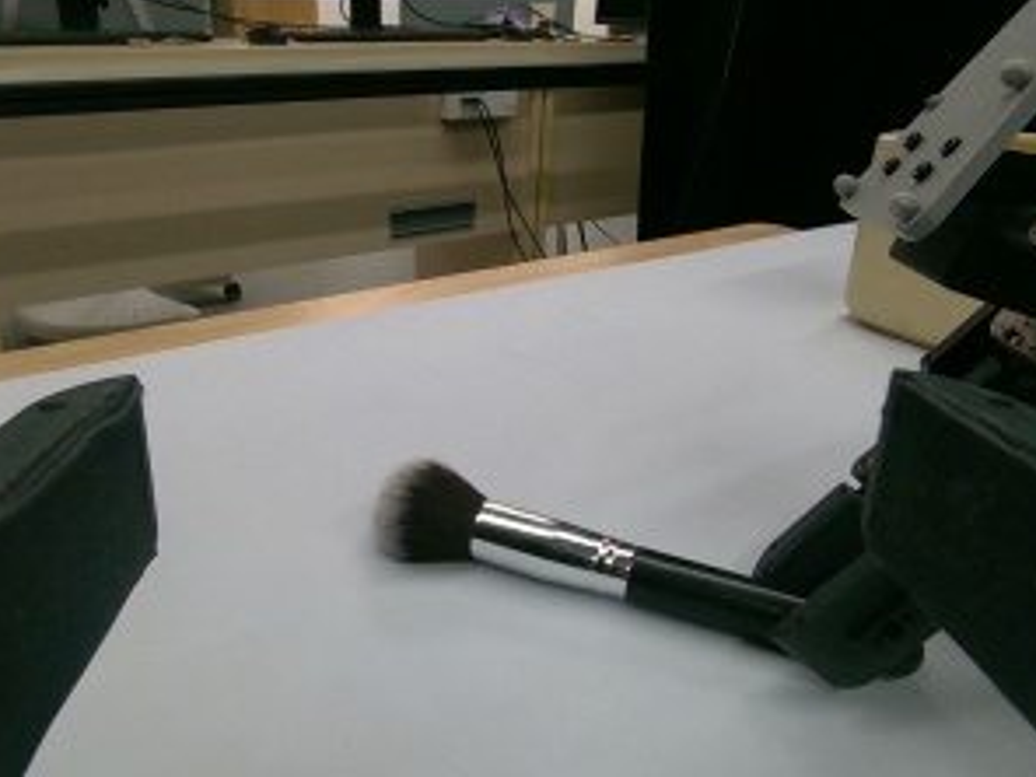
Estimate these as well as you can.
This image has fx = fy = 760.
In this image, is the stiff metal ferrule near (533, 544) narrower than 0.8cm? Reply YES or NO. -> NO.
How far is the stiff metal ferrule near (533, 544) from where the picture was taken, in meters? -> About 0.244m.
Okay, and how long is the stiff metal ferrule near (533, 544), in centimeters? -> That's around 5.0cm.
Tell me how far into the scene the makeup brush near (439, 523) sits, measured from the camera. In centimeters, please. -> 25.1cm from the camera.
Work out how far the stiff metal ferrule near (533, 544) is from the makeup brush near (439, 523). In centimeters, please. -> Roughly 3.1cm in a straight line.
